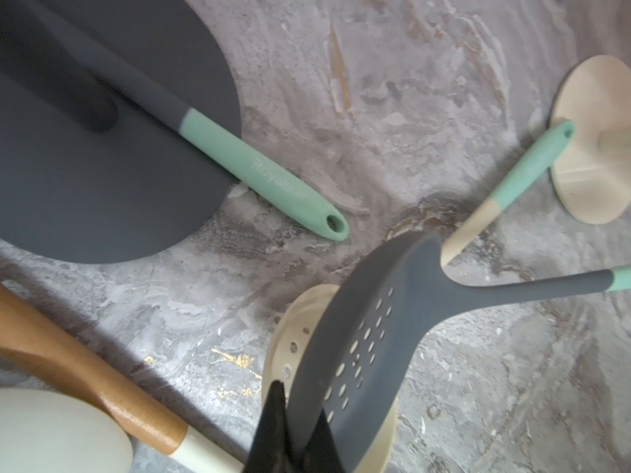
Operator: Depth to the point at (2, 253), please.
Robot: About 11.5 cm.
Operator: I want to know how far the point at (453, 26) is from the camera.
Robot: About 19.7 cm.
Operator: How much distance separates the camera from the point at (116, 364)?
Robot: About 13.4 cm.
Operator: Can you tell if the point at (109, 89) is closer to the camera than the point at (283, 39)?
Robot: Yes.
Operator: Guess how far the point at (311, 253) is from the lens.
Robot: About 16.9 cm.
